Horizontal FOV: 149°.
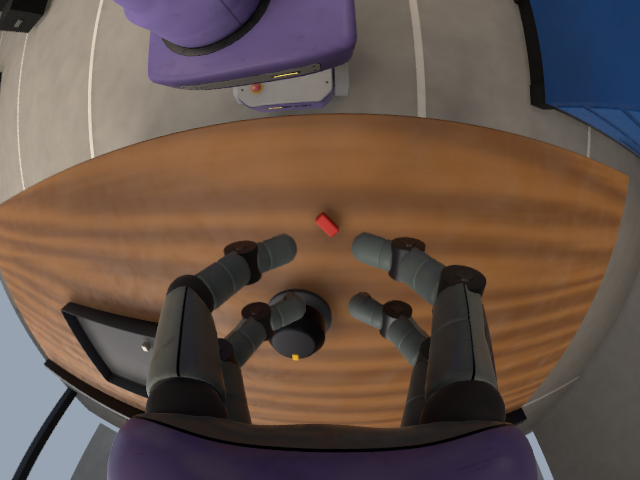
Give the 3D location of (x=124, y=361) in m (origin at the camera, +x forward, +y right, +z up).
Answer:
(0.317, -0.368, -0.229)

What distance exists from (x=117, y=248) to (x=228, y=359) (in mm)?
250

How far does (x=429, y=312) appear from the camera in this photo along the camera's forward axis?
0.241 m

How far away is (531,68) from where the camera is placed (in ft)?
2.412

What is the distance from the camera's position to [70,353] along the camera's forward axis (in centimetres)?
36.6

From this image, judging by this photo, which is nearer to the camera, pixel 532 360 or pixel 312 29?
pixel 312 29

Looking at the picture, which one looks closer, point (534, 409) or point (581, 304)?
point (581, 304)

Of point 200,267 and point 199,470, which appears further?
point 200,267

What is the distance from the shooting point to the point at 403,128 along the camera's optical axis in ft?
0.568

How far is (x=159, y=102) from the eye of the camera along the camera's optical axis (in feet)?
3.030

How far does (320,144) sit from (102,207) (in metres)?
0.258

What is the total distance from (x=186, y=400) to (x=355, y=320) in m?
0.227

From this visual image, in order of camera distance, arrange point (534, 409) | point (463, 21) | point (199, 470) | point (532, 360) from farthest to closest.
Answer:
1. point (534, 409)
2. point (463, 21)
3. point (532, 360)
4. point (199, 470)

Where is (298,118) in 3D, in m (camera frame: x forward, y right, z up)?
(0.174, -0.017, 0.094)

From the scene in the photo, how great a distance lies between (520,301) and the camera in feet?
0.776

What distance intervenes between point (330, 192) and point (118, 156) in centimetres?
22.3

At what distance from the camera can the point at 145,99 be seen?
2.987 ft

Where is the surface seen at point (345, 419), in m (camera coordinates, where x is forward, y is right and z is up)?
(0.338, 0.043, -0.306)

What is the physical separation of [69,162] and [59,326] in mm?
1545

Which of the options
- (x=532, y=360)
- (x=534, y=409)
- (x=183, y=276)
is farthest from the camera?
(x=534, y=409)

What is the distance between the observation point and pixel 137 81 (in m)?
0.864

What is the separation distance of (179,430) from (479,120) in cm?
134.5

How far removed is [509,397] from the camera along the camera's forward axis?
1.121 feet
